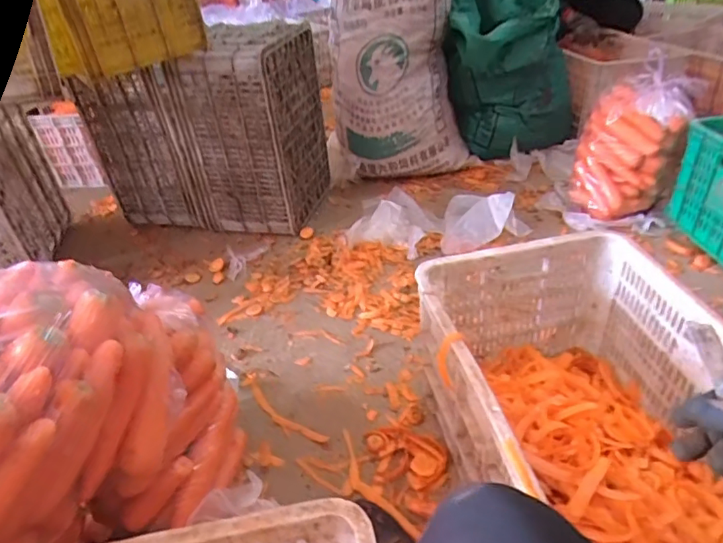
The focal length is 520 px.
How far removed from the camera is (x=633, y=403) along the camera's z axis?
2.784ft

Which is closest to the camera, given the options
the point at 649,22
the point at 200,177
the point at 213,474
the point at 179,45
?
the point at 213,474

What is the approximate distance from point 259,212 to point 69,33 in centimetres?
59.9

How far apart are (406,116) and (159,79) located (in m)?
0.707

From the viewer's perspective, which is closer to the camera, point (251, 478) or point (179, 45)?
point (251, 478)

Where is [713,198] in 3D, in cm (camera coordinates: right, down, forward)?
(80.6, -16.6, 118.4)

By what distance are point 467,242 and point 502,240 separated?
10.5 cm

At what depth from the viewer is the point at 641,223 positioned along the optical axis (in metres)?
1.320

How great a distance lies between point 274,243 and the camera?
4.696 feet

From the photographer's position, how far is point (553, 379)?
0.820 meters

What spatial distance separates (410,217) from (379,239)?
0.113 m

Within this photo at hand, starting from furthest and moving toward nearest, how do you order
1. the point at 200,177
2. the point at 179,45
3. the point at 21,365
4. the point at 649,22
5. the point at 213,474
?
the point at 649,22, the point at 200,177, the point at 179,45, the point at 213,474, the point at 21,365

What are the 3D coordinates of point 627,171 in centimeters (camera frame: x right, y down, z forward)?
(67.1, -25.3, 130.4)

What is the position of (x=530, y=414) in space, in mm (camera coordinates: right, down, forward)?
(248, 210, 762)

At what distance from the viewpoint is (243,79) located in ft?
4.095

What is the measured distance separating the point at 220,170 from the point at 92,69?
0.404m

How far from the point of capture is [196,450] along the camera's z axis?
2.447 ft

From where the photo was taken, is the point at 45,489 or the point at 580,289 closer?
the point at 45,489

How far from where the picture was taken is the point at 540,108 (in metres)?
1.664

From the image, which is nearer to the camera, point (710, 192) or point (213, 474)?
point (213, 474)

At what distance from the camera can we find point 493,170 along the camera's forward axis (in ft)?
5.539

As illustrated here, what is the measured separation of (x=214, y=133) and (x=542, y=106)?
3.382ft

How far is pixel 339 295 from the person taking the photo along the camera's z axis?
4.010ft
